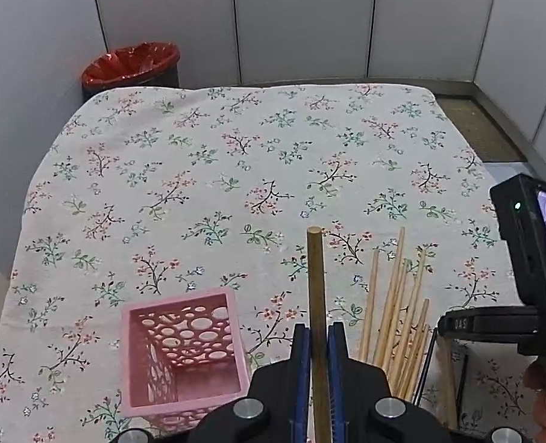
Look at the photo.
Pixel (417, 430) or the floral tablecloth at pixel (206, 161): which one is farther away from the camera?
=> the floral tablecloth at pixel (206, 161)
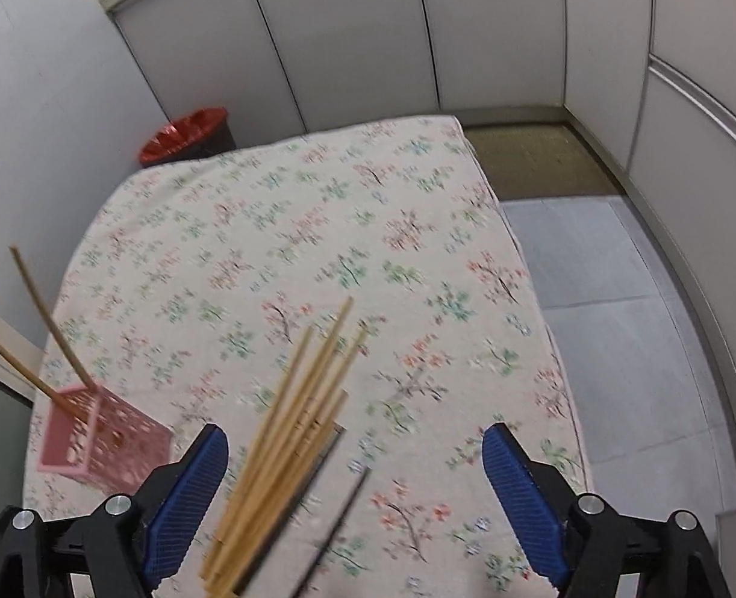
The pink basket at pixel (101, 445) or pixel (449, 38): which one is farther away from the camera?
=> pixel (449, 38)
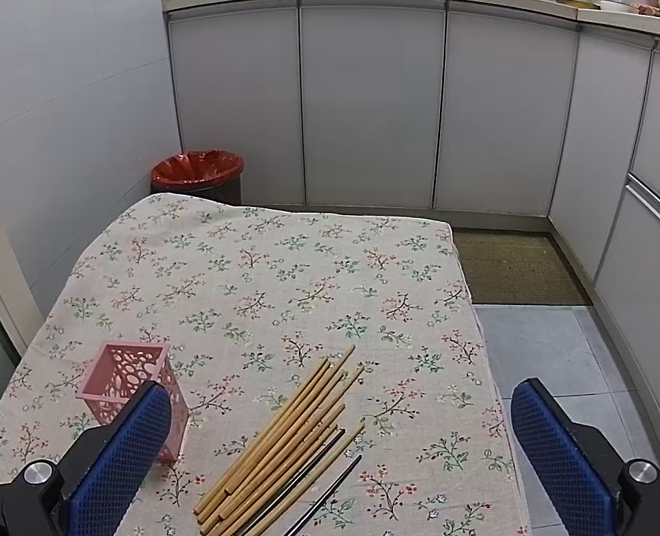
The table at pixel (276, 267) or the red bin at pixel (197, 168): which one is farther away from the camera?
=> the red bin
